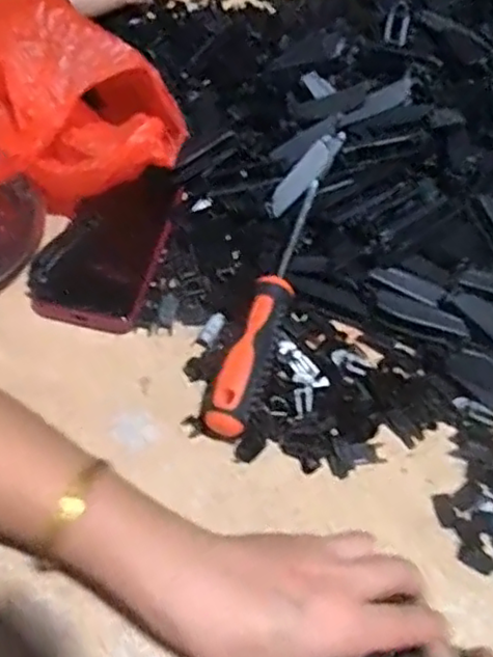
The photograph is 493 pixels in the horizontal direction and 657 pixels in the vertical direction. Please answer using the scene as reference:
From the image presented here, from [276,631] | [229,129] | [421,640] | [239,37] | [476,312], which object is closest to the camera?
[276,631]

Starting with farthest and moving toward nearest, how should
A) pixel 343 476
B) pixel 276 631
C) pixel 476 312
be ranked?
pixel 476 312, pixel 343 476, pixel 276 631

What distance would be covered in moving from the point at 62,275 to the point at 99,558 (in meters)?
0.227

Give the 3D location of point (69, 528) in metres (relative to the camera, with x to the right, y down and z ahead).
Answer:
(-0.081, 0.090, 0.308)

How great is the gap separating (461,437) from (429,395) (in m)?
0.033

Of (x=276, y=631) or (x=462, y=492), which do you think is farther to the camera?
(x=462, y=492)

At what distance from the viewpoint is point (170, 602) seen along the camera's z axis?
12.01 inches

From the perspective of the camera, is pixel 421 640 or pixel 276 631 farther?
pixel 421 640

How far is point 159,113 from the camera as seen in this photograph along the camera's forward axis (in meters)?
0.467

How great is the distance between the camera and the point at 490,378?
470mm

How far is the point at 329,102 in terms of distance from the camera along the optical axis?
535mm

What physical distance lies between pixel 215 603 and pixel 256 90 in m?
0.424

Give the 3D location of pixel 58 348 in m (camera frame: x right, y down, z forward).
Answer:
(-0.130, 0.012, 0.456)

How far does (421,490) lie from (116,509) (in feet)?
0.678

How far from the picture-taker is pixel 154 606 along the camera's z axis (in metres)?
0.305

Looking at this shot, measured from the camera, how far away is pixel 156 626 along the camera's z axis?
30.6 cm

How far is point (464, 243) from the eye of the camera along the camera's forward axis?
1.588 feet

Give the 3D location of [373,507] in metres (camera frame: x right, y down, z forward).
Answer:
(0.077, 0.107, 0.423)

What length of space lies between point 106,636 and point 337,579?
5.02 inches

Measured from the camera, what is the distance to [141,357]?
1.509 ft

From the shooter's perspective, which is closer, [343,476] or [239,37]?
[343,476]

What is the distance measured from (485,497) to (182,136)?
12.39 inches

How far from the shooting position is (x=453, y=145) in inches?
20.82
